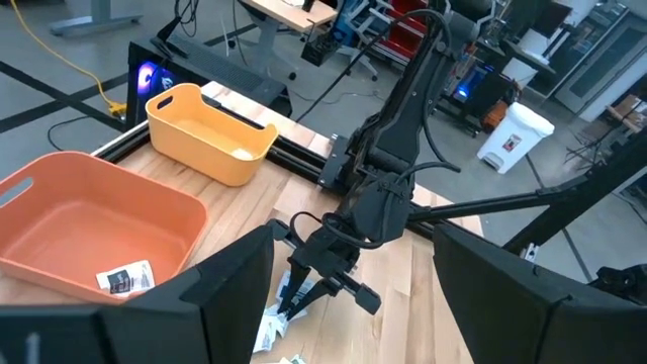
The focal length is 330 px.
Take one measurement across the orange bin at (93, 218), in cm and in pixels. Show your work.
Physical size ≈ 15.6 cm
Edge pixels: (72, 295), (115, 166)
Size in the image = √((115 - 72)² + (295 - 166)²) = 136 px
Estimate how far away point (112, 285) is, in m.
0.38
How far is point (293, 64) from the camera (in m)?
3.25
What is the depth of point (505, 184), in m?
3.21
